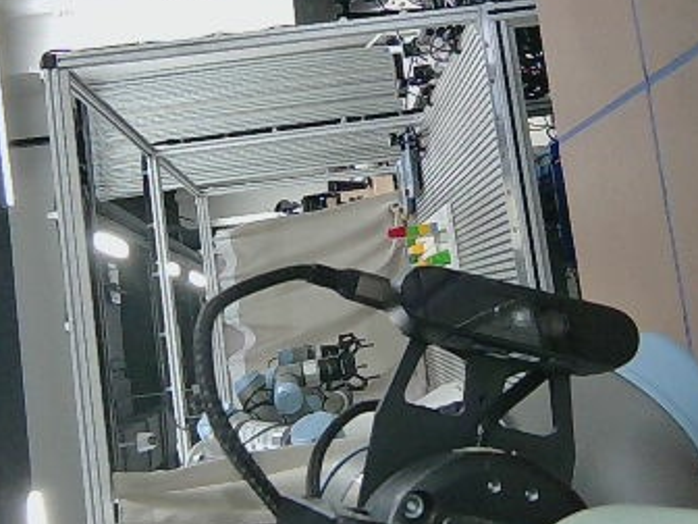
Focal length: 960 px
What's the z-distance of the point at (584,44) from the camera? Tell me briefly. It's roughly 1.22 m from the lens.
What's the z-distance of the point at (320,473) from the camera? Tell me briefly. It's roughly 0.42 m from the lens.
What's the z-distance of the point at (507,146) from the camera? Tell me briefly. It's roughly 2.11 m from the lens.
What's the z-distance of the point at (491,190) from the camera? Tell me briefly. It's roughly 2.24 m from the lens.
